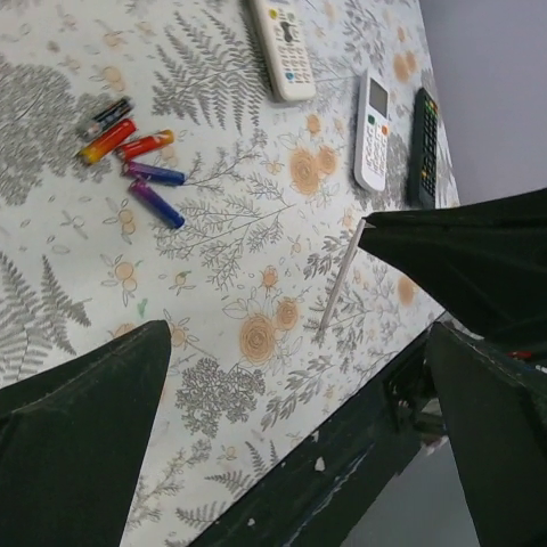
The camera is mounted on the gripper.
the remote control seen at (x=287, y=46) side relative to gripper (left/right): Left.
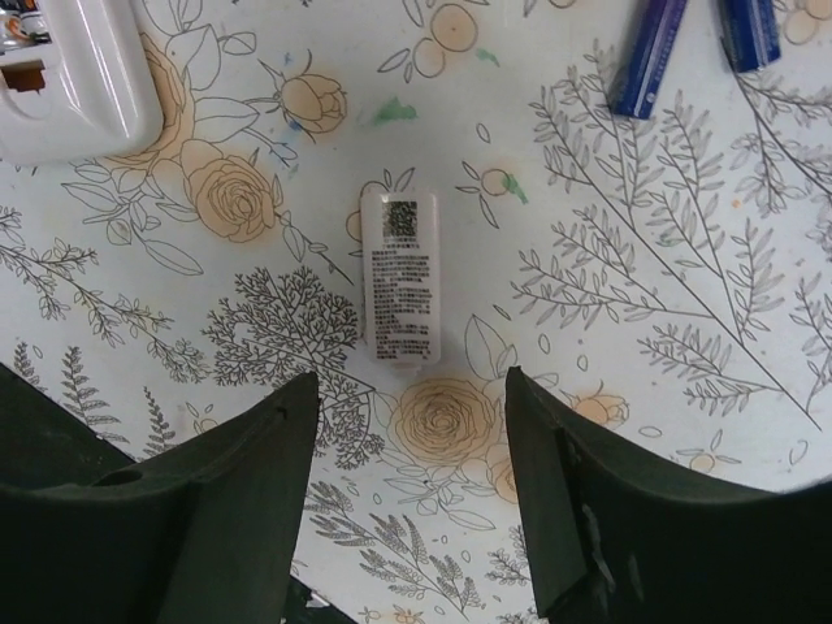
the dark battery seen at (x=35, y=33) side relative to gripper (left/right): Left.
